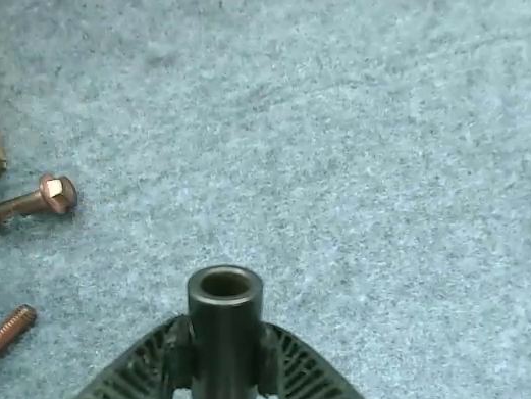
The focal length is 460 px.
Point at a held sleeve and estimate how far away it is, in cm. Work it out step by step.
Location: (225, 357)
Edge pixels: (192, 341), (262, 338)
Apparent size = sqrt((262 - 192)^2 + (341 - 338)^2) = 70 px
Actual size: about 1.8 cm
Depth = focal length * actual size / apparent size = 460 * 1.8 / 70 = 11.8 cm
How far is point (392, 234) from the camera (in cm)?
21.9
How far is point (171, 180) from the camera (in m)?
0.226
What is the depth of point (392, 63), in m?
0.230
